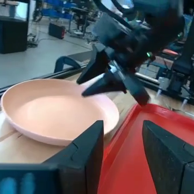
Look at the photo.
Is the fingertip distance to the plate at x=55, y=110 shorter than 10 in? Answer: No.
